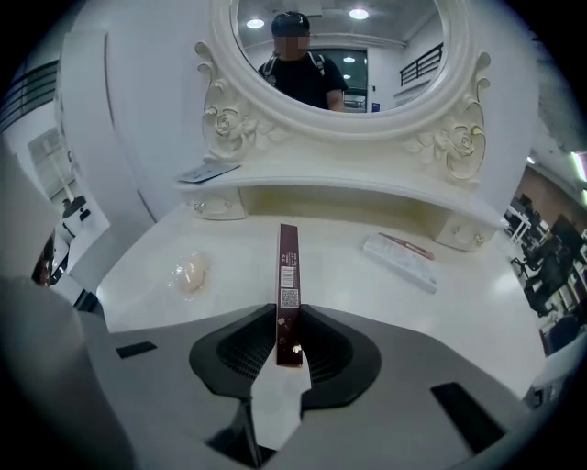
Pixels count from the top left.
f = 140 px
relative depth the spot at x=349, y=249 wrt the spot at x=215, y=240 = -3.3 centimeters.
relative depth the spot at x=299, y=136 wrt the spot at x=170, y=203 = -29.1 centimeters.
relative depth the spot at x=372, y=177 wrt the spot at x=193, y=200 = -6.4 centimeters.
